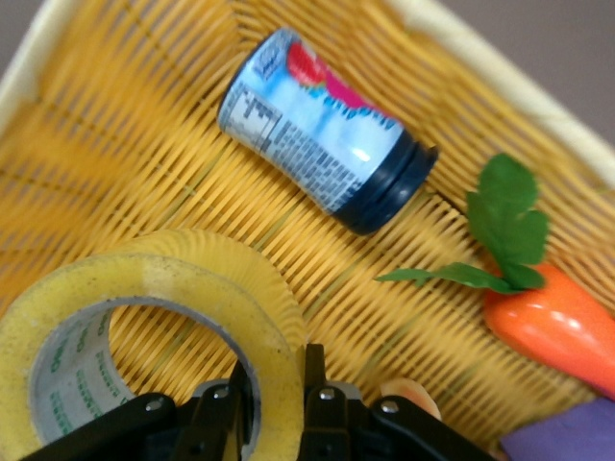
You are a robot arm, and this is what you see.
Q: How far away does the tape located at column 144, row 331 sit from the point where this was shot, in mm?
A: Approximately 199 mm.
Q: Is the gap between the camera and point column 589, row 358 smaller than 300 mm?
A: Yes.
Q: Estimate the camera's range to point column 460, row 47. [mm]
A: The camera is 121 mm from point column 460, row 47.
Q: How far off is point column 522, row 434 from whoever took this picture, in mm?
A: Approximately 199 mm.
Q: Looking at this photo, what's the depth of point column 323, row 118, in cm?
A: The depth is 13.6 cm.
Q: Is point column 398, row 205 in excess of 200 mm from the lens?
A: No.
